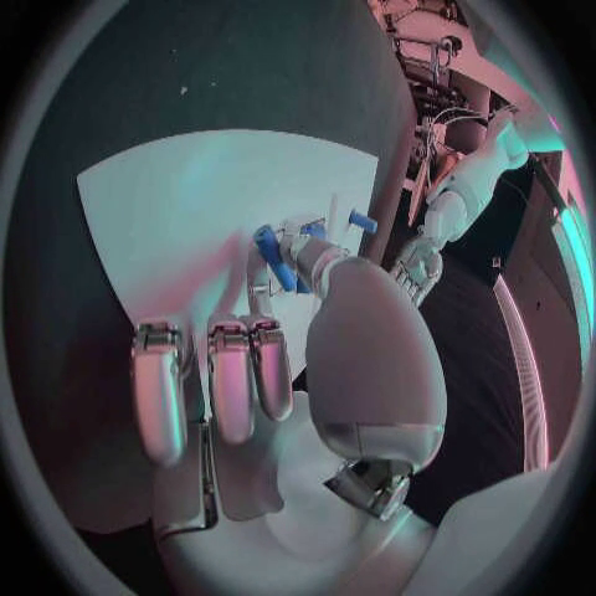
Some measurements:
Is the point at (x=352, y=180) further back in the scene than the point at (x=145, y=289)? True or false?

true

Would you say the point at (x=383, y=122) lies more than 20 inches from where the camera is? True or false?

false

Could you tell me how far apart the point at (x=145, y=289) and the point at (x=288, y=196) really are in inches?

About 5.3 inches.

From the camera, how far is the point at (x=200, y=152) in inches?

3.1 inches or so.

closer one? the point at (x=380, y=155) / the point at (x=288, y=196)

The point at (x=288, y=196), it seems.

What depth does the camera see the point at (x=266, y=198) at in inches?

I'd say 5.2 inches.

